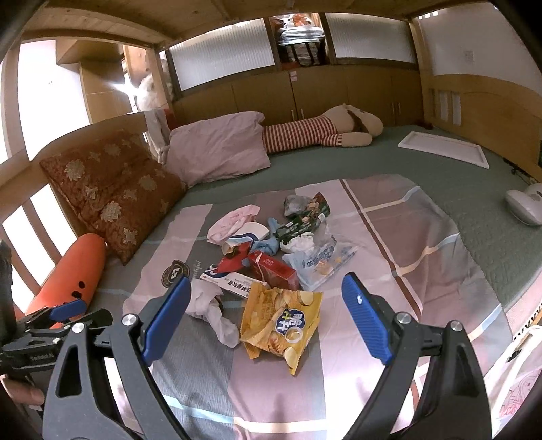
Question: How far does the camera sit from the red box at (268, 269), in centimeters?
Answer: 31.7 centimeters

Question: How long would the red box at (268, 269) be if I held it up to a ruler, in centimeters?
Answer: 9.4 centimeters

